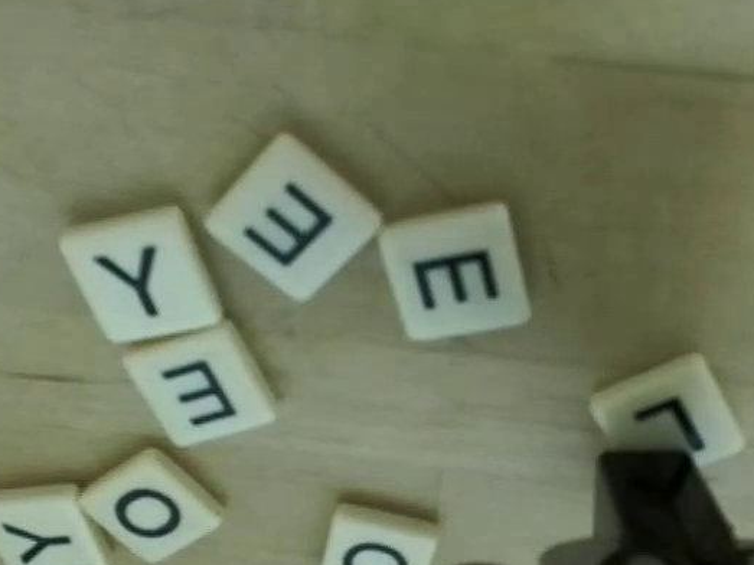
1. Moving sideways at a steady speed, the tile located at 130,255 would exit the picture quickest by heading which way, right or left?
left
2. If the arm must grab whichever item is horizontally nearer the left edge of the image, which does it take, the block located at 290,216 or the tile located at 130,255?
the tile
